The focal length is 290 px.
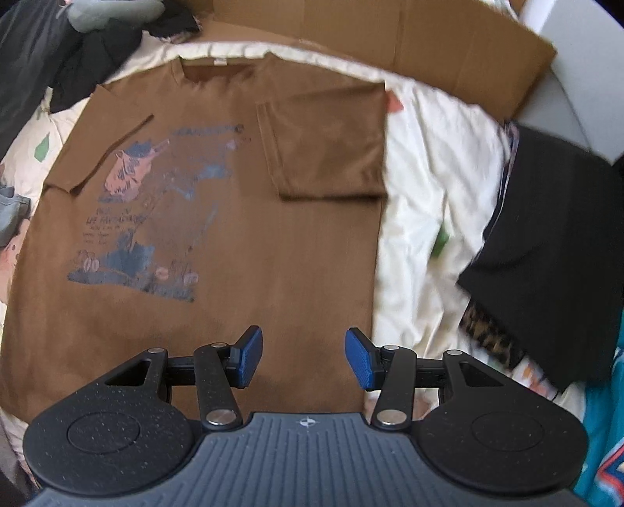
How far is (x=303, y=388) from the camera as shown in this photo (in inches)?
8.22

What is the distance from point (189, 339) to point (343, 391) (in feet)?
0.414

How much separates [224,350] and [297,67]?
38.4cm

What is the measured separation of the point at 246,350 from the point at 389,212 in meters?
0.230

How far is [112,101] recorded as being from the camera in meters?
0.263

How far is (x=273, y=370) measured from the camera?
20.8 centimetres

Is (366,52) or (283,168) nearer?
(283,168)

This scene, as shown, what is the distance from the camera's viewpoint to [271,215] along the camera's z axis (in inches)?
9.86

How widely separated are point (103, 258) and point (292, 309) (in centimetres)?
17.1

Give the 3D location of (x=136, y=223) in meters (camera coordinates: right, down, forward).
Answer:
(-0.157, -0.037, 0.217)

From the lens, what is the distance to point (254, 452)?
4.7 cm

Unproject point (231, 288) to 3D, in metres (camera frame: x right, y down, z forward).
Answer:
(-0.066, 0.018, 0.221)

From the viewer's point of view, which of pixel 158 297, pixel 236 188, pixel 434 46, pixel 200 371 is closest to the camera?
pixel 200 371

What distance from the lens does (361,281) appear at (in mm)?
249

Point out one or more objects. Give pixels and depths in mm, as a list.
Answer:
- brown printed T-shirt (250, 242): 238 mm
- cream cartoon-print bedsheet (421, 203): 302 mm

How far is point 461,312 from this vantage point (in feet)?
0.869

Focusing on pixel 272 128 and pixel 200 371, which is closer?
pixel 200 371

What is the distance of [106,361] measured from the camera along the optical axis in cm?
17.4
